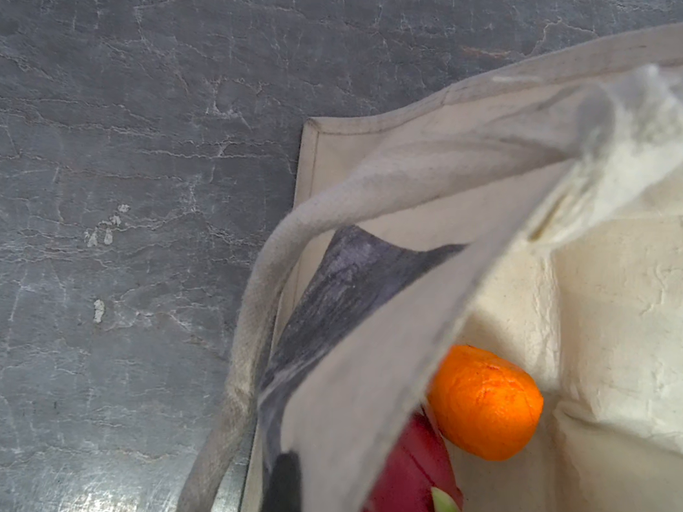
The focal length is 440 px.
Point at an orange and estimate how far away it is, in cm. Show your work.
Pixel: (486, 400)
Opposite edges: (462, 449), (506, 361)
Apparent size = sqrt((506 - 462)^2 + (449 - 361)^2) = 98 px
Physical size ≈ 5.9 cm
Depth = focal length * physical size / apparent size = 440 * 5.9 / 98 = 26.5 cm
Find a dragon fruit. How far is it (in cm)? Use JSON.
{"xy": [413, 510], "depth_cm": 23.6}
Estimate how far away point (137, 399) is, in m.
0.297
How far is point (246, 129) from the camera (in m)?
0.338
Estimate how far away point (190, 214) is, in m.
0.320
